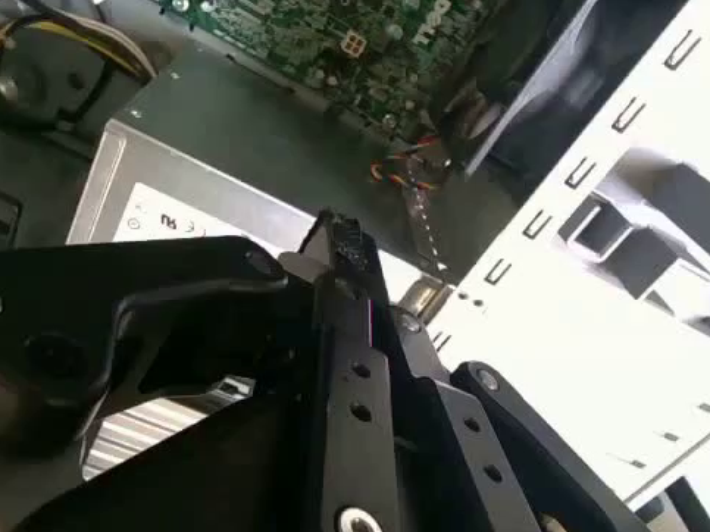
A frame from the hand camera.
Comparing point (263,112) with point (268,332), the nearer to the camera is point (268,332).
The distance between the lens and point (203,360) is 10.2 centimeters.
The distance between the lens and point (453,453) is 8.4 centimeters.
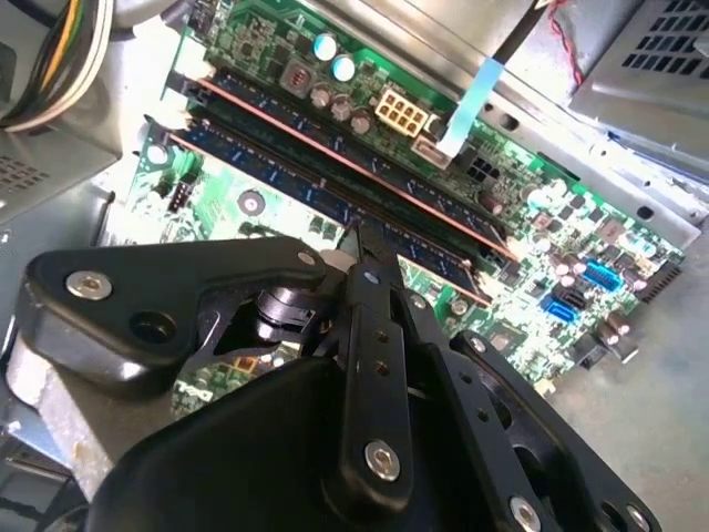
Comparing point (207,336) with point (585,261), the nearer to the camera is point (207,336).
The distance between the lens and point (624,293) is 22.0 centimeters.
The distance between the lens and point (610,242) is 20.4 centimeters.
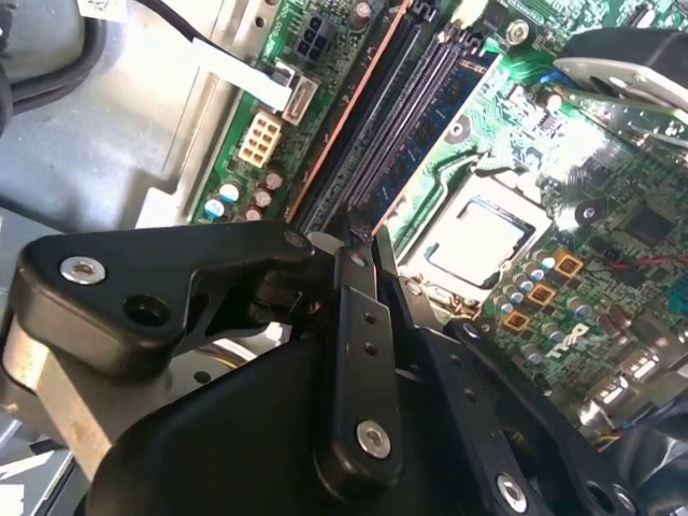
Comparing point (644,405) with point (137,246), the nearer to the camera is point (137,246).
The distance between the lens and point (234,428) is 6.2 centimeters.
The distance between the lens and point (505,176) is 18.0 centimeters.
